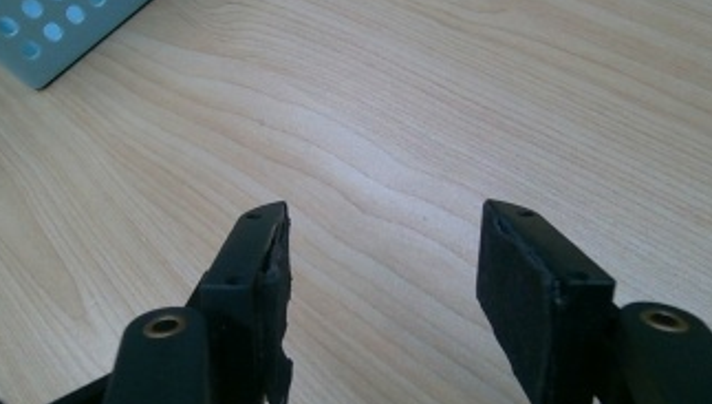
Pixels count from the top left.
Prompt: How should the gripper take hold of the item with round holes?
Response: Gently, by its rim

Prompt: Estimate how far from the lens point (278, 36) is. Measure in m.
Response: 0.253

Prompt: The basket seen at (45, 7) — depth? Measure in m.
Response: 0.239

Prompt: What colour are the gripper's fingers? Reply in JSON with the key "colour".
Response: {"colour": "black"}

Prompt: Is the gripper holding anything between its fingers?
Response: No, it's empty

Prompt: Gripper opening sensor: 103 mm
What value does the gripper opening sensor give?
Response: 103 mm

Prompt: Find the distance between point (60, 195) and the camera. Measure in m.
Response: 0.223

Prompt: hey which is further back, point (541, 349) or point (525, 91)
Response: point (525, 91)

